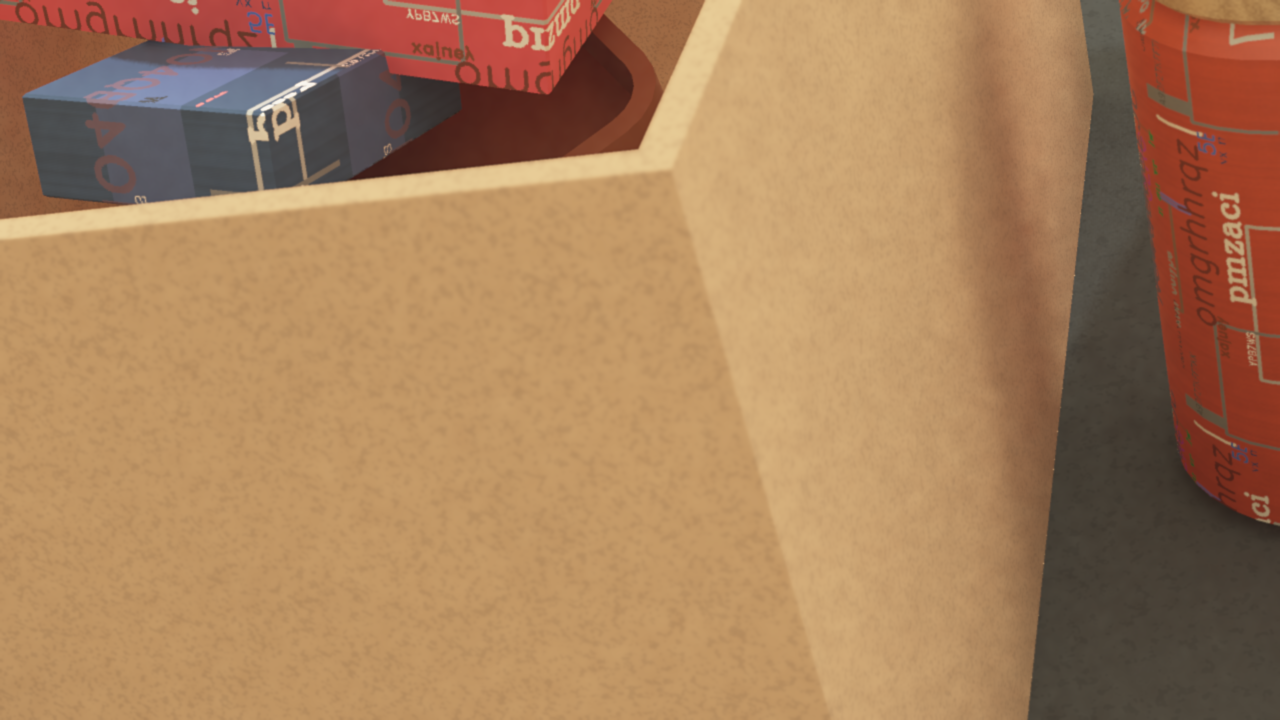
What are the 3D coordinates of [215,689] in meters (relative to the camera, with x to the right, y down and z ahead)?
(-0.067, 0.052, 0.300)

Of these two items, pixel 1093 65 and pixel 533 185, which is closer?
pixel 533 185

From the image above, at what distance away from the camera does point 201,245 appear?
0.802 ft

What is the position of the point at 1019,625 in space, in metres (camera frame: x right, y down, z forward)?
(0.085, 0.060, 0.431)

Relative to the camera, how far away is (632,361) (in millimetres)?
239

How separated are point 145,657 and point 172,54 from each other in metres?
0.248

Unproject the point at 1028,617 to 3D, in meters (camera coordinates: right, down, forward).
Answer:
(0.090, 0.060, 0.443)

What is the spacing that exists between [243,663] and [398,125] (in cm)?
23.8

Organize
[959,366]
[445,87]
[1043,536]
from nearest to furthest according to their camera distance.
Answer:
1. [959,366]
2. [1043,536]
3. [445,87]

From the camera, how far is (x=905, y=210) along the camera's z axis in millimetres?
343

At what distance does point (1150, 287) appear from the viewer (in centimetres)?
55.1

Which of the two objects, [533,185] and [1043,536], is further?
[1043,536]

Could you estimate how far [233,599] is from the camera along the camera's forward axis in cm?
28.6

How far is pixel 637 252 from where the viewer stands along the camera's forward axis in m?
0.229

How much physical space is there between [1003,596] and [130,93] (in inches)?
9.60

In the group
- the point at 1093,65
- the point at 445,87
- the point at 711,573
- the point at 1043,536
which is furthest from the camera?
the point at 1093,65

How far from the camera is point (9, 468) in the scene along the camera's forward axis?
0.918ft

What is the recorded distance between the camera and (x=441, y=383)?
0.249 metres

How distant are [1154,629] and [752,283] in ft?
0.765

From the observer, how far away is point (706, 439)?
0.802 feet

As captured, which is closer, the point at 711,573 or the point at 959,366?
the point at 711,573

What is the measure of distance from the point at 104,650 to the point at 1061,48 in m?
0.370

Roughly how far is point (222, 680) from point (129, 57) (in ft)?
0.838
